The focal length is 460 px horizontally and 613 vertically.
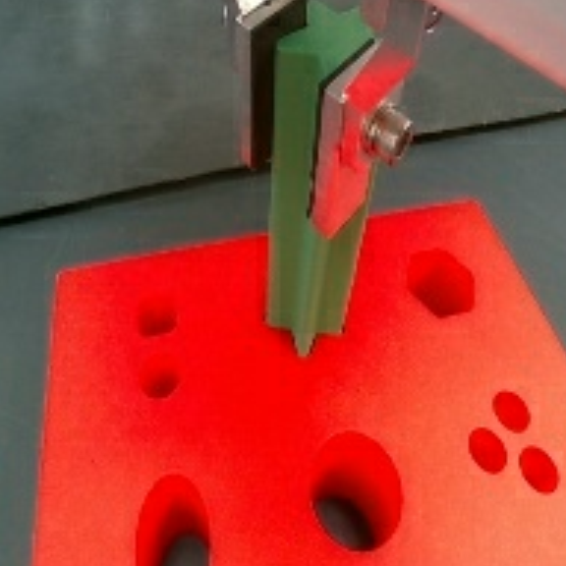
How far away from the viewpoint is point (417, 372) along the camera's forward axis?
0.205 metres

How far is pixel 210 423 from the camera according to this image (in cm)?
18.7

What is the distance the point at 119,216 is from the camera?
30.9 cm

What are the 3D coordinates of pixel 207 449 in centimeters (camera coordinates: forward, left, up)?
(18.2, 3.0, -4.9)

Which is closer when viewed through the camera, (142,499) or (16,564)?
(142,499)

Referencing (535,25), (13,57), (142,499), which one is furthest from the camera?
(13,57)

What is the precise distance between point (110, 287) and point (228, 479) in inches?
3.63

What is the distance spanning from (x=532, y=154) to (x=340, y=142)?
0.318 meters

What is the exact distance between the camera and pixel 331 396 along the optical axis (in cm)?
19.7

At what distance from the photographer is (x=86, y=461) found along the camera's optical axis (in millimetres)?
176

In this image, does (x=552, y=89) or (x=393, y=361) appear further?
(x=552, y=89)

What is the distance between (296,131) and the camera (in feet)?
0.459

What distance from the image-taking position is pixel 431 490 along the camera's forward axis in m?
0.179

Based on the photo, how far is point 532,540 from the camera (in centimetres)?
17.2

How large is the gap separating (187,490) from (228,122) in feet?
0.669

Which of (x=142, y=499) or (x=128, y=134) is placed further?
(x=128, y=134)

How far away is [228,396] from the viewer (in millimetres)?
194

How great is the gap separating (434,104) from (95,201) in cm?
26.1

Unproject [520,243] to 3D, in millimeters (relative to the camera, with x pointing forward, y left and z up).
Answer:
(322, -164, 21)

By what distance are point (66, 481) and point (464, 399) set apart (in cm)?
16.2

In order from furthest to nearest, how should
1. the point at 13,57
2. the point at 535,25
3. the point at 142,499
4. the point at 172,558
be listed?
the point at 13,57 > the point at 172,558 > the point at 142,499 > the point at 535,25

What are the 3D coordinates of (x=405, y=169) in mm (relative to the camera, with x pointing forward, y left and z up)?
(354, -93, 65)
